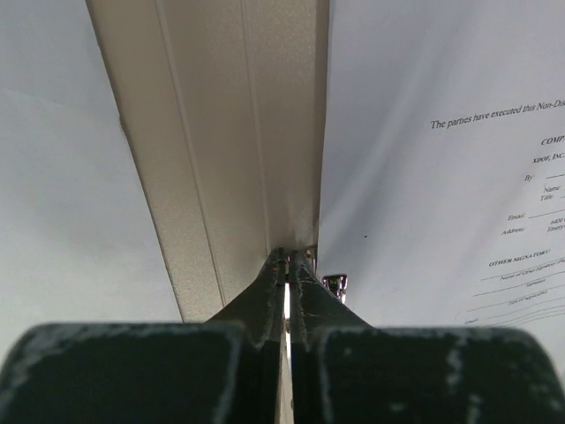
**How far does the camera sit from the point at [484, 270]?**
About 19.1 centimeters

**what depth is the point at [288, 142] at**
About 11.7 centimeters

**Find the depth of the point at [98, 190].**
About 11.0 centimeters

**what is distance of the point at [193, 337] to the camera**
About 3.4 centimeters

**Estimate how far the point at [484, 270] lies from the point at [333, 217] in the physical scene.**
About 10.2 centimeters

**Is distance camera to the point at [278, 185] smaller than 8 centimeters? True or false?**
False

